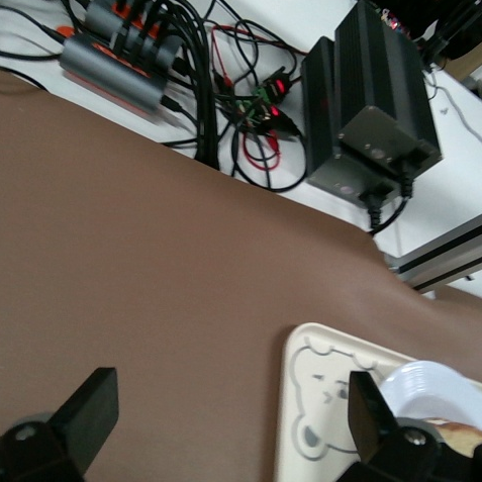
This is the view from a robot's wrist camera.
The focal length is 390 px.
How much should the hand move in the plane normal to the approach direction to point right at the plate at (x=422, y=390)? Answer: right: 6.6 inches, then down: 3.8 inches
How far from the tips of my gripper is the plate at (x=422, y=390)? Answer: 11.1 inches
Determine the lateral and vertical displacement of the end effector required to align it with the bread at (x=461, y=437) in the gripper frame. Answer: right: 6.8 inches, then down: 4.1 inches
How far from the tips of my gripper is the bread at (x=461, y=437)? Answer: 9.7 inches
